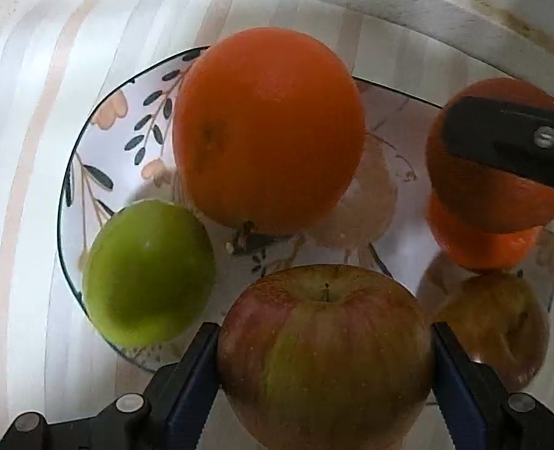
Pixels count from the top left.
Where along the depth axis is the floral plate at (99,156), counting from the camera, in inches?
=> 6.5 inches
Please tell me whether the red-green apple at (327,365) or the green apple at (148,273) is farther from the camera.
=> the green apple
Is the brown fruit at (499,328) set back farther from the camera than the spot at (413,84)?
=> nope
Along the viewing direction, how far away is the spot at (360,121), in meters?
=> 0.138 meters
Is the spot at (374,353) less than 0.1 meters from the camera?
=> yep
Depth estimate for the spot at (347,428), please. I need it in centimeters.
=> 8.1 centimeters
